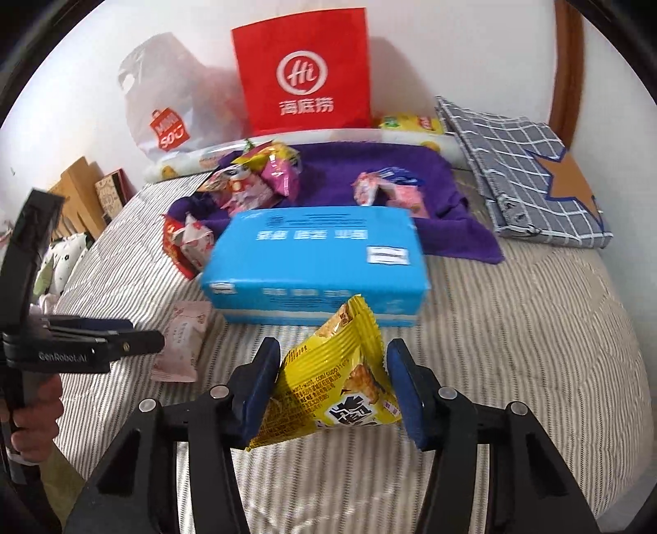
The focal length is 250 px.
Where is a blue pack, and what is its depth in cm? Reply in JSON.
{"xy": [281, 265], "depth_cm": 16.1}
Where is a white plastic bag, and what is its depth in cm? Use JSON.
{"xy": [181, 104], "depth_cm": 31.8}
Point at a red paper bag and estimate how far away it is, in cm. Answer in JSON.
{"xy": [304, 65], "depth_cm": 30.2}
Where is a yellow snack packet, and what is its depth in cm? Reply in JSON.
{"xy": [331, 380], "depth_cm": 8.7}
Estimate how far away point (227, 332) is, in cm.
19.7
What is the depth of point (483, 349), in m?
0.172
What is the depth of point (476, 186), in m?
0.331
